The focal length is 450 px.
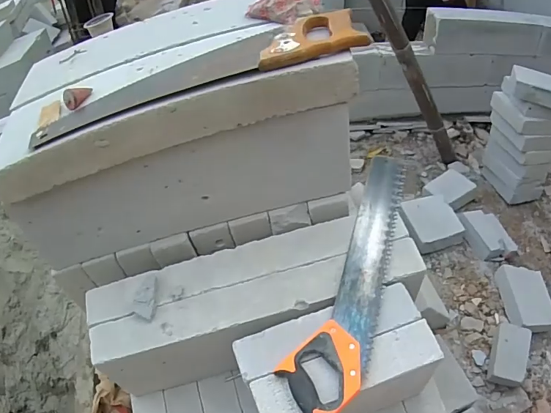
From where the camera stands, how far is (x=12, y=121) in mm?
698

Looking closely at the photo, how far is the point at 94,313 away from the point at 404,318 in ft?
1.747

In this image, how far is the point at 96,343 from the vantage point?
0.703 meters

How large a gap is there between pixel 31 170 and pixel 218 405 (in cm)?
55.1

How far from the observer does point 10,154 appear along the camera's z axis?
62.8 centimetres

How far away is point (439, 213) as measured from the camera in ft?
5.672

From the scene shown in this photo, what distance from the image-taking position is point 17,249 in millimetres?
1810

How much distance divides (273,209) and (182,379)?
0.383 meters

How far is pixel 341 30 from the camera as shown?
0.649 meters

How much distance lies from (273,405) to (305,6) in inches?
26.47

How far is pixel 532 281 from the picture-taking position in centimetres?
145.9

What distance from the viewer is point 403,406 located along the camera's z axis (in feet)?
2.540

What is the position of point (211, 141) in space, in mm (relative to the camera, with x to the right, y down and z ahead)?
(-99, -102, 690)

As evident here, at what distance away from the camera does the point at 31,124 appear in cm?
65.8

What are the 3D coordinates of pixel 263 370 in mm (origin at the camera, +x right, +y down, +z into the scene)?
(-21, 240, 635)

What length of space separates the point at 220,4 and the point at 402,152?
155.2 cm

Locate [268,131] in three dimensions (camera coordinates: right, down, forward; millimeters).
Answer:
(-13, -118, 701)
